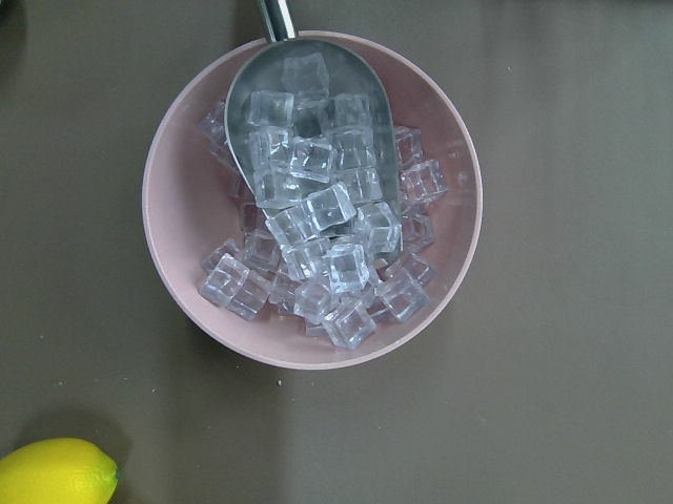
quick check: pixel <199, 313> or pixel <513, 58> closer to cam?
pixel <199, 313>
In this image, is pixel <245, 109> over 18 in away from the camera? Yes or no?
no
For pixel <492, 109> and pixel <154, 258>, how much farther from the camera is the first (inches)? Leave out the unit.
3.9
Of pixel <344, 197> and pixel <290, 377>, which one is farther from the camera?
pixel <290, 377>
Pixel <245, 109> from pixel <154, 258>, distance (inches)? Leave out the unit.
4.1
